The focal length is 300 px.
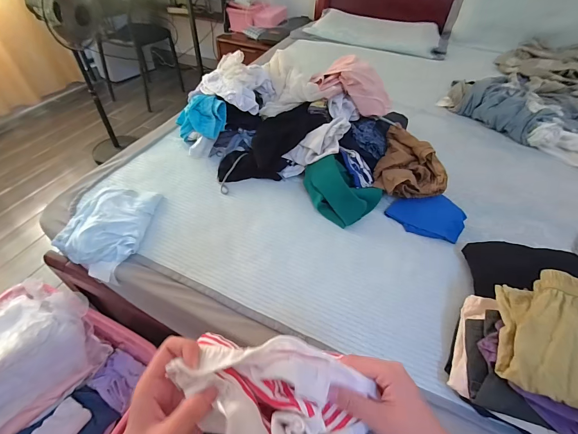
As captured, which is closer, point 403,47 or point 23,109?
point 403,47

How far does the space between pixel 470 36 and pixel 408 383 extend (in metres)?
2.049

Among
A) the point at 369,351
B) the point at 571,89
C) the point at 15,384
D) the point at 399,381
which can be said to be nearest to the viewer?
the point at 399,381

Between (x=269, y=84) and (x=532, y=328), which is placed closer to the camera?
(x=532, y=328)

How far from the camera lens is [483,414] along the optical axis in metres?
0.462

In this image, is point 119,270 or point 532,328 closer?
point 532,328

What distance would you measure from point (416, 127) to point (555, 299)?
807 mm

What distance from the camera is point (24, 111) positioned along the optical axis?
6.730ft

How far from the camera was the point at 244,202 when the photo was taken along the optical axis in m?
0.774

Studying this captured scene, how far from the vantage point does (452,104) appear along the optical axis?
1.146m

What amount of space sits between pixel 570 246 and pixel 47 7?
1911mm

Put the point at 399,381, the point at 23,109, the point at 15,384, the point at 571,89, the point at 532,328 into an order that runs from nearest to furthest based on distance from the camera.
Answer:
the point at 399,381
the point at 532,328
the point at 15,384
the point at 571,89
the point at 23,109

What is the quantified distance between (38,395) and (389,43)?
1998 mm

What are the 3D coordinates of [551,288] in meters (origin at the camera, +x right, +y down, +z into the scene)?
(0.386, 0.104, 0.437)

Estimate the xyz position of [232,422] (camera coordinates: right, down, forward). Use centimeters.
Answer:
(-4.1, 14.9, 21.6)

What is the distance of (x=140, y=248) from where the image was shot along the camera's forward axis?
655 mm

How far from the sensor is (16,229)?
4.647 feet

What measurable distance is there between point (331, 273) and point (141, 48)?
2.456 meters

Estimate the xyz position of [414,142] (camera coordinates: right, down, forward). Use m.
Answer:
(0.332, -0.197, 0.783)

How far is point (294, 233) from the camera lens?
71.4 cm

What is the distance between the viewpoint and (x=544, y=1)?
1479mm

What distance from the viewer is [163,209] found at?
734 millimetres

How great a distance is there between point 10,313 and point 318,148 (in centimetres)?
93.3
